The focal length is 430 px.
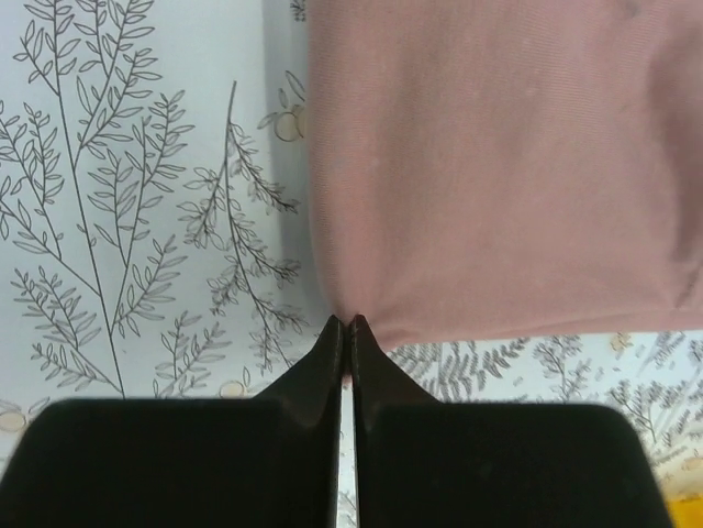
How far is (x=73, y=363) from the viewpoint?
0.15 m

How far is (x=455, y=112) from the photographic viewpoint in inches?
5.51

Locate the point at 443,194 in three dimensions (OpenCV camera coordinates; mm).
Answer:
(32, -26, 151)

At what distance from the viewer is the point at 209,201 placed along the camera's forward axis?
0.455ft

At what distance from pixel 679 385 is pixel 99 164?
287 mm

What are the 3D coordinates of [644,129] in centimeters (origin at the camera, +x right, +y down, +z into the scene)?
(10.7, -5.1, 15.7)

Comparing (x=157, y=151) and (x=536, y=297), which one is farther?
(x=536, y=297)

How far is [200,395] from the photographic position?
0.17 meters

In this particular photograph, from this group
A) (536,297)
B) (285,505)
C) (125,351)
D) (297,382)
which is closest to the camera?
(285,505)

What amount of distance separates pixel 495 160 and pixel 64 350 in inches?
6.42

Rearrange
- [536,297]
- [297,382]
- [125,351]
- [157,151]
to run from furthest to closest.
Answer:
[536,297]
[125,351]
[157,151]
[297,382]

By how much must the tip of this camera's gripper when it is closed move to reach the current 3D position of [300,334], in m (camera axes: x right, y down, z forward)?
(-0.018, 0.006, 0.016)

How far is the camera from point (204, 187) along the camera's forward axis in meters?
0.14

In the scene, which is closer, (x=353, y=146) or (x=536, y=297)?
(x=353, y=146)

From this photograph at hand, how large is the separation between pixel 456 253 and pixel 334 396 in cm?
9.5

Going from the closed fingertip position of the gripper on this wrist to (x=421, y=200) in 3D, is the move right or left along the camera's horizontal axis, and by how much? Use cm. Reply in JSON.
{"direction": "right", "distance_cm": 2.5}

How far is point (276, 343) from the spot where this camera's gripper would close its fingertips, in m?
0.03

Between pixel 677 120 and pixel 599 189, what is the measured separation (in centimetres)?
3.6

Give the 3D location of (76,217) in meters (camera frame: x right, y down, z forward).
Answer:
(-0.085, -0.016, 0.132)

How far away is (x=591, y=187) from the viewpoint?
16.1 cm

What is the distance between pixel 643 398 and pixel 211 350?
0.727ft

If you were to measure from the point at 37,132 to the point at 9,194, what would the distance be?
0.02m

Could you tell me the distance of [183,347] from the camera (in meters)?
0.16

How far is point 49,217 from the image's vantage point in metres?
0.13

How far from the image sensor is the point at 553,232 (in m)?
0.17

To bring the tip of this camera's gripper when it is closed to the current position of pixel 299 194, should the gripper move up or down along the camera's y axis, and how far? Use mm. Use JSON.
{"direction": "up", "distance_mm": 44}

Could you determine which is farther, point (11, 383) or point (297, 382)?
point (11, 383)
